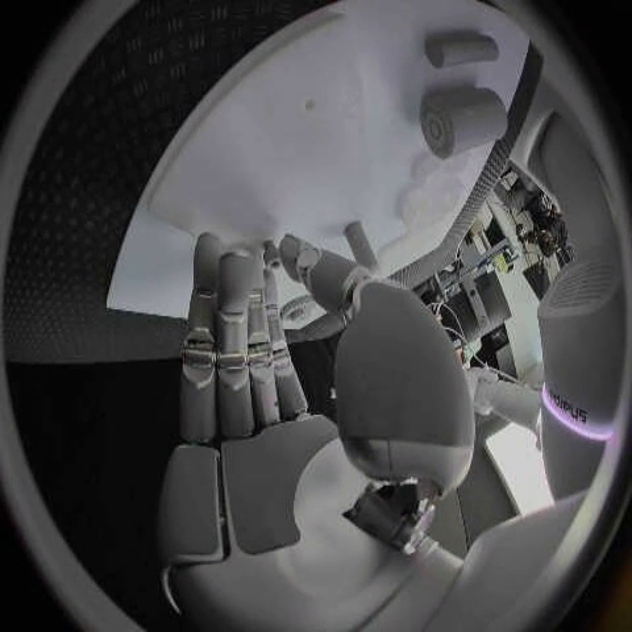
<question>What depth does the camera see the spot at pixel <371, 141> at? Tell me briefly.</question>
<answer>The depth is 3.4 in.</answer>
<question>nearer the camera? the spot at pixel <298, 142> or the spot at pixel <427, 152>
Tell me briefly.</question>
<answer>That would be the spot at pixel <298, 142>.</answer>
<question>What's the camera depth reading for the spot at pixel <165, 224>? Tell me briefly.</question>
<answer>The spot at pixel <165, 224> sits about 3.1 in away.</answer>
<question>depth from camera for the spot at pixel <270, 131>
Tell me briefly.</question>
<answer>It's about 2.4 in away.</answer>
